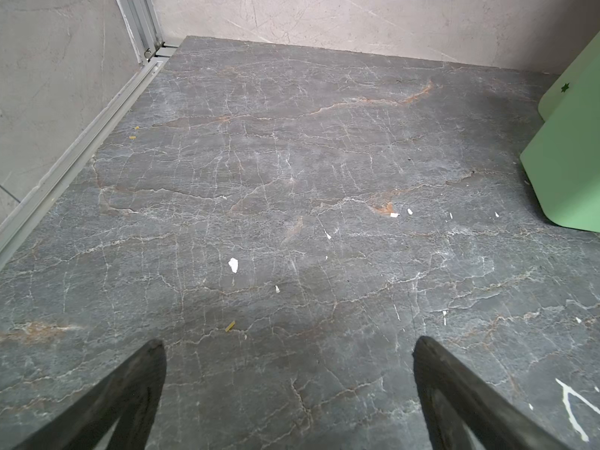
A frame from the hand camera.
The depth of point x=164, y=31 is 37.6 centimeters.
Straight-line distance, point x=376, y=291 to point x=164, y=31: 46.6 centimeters.
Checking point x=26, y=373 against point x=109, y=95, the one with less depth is point x=26, y=373.
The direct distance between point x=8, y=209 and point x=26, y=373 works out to 18.7 centimeters.
